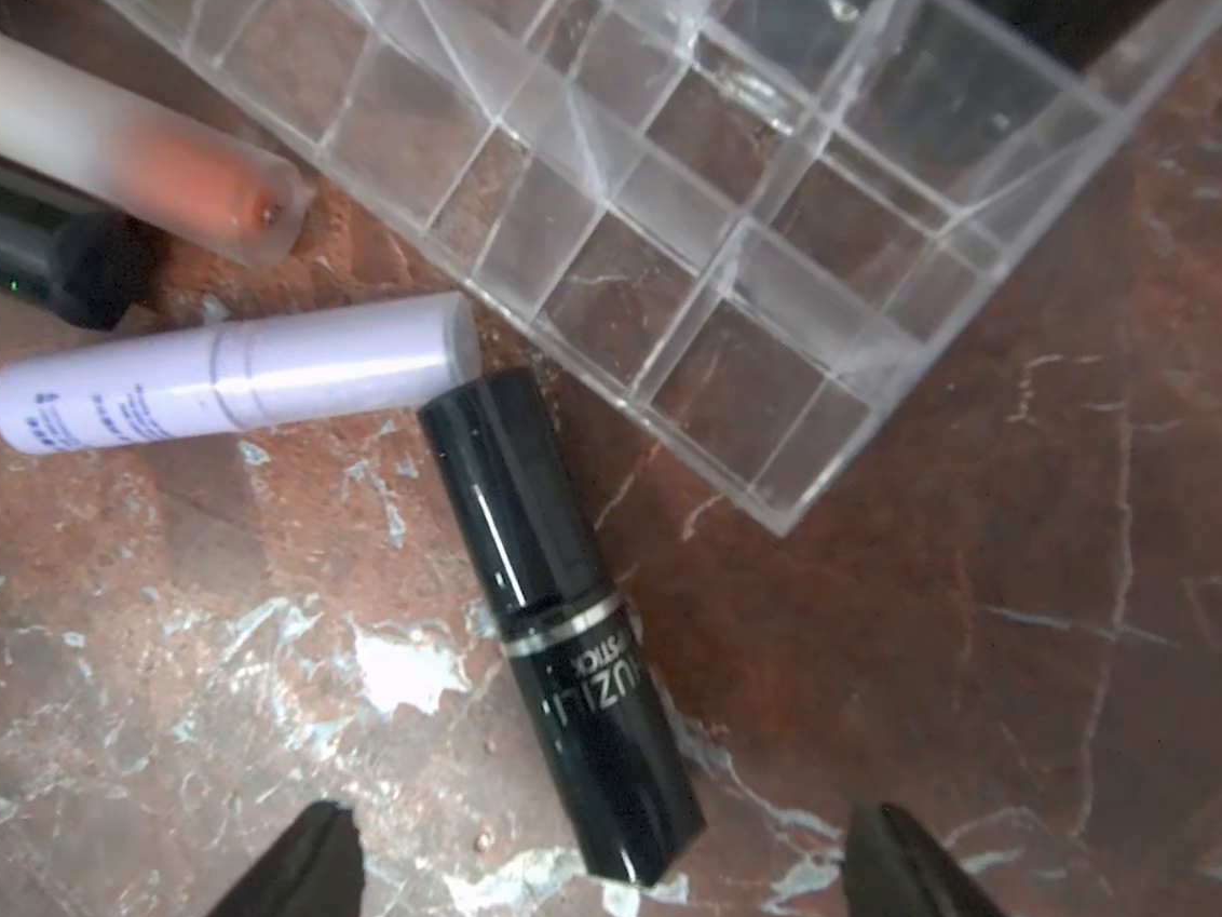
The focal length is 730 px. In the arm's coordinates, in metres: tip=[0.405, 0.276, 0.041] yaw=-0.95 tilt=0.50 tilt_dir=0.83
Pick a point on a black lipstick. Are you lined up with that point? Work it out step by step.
Black lipstick: pixel (553, 594)
Where the gripper would land: (613, 784)
Offset right in the picture ≈ -0.009 m
Offset up in the picture ≈ 0.026 m
Picture right, in the arm's axes = (cos(yaw), sin(yaw)) = (cos(-0.95), sin(-0.95)) = (0.582, -0.813)
Picture up, in the arm's axes = (-sin(yaw), cos(yaw)) = (0.813, 0.582)
Move = offset right × picture right + offset up × picture up = -0.009 × (0.582, -0.813) + 0.026 × (0.813, 0.582) = (0.016, 0.022) m
Target = tip + move = (0.405, 0.276) + (0.016, 0.022) = (0.421, 0.298) m
Distance to move = √(0.016² + 0.022²) = 0.027 m
Lined up (within 0.02 m)? 0.027 ≥ 0.02, so no
